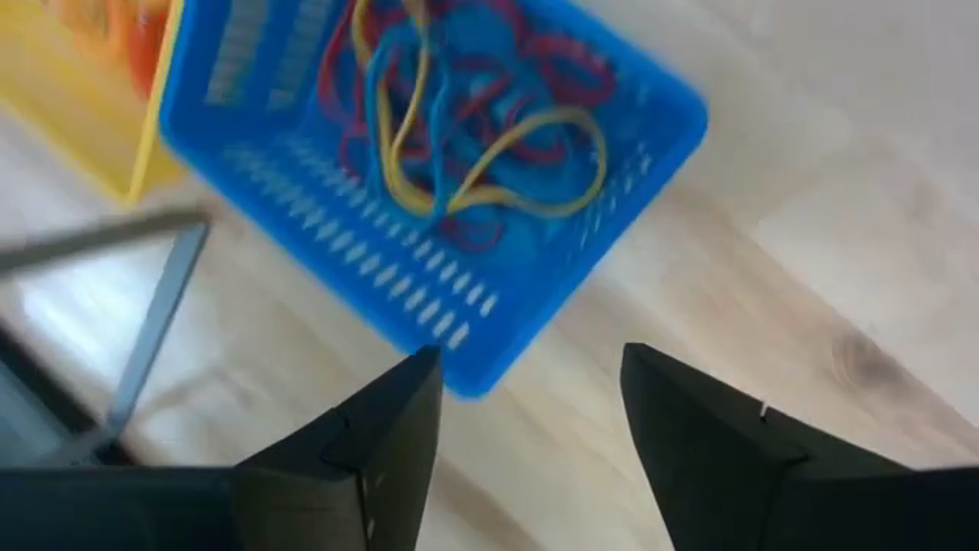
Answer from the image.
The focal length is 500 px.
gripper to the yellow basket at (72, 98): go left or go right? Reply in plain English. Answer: Left for the yellow basket at (72, 98).
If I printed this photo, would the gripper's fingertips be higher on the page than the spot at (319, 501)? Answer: Yes.
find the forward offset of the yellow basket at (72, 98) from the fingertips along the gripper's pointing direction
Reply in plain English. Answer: Estimated 13.0 cm.
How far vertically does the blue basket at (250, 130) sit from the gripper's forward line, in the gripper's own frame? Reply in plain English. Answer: Go 4.4 cm up.
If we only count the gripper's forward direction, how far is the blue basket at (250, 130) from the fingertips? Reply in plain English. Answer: I'd say 10.7 cm.
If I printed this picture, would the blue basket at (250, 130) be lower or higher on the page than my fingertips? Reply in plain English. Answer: The blue basket at (250, 130) is higher in the picture.
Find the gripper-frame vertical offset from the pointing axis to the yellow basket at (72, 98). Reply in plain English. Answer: You need 5.7 cm up.
